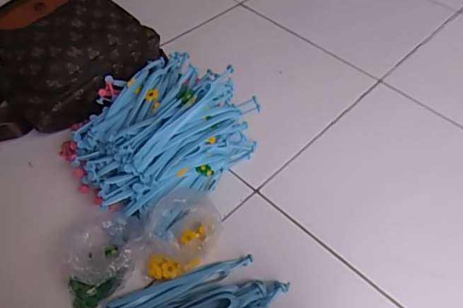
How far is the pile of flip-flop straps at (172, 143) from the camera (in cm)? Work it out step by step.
Endpoints: (75, 165), (255, 97)
Real size ≈ 30.1 cm
Size in the image = √((255 − 75)² + (165 − 97)²) = 192 px
Focal length ≈ 430 px
Distance from the camera = focal length × real size ÷ size in the image = 430 × 30.1 ÷ 192 = 67.4 cm
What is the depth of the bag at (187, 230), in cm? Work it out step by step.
Endpoints: (180, 189), (180, 274)
Real size ≈ 12.0 cm
Size in the image = 274 − 189 = 85 px
Distance from the camera = focal length × real size ÷ size in the image = 430 × 12.0 ÷ 85 = 60.7 cm
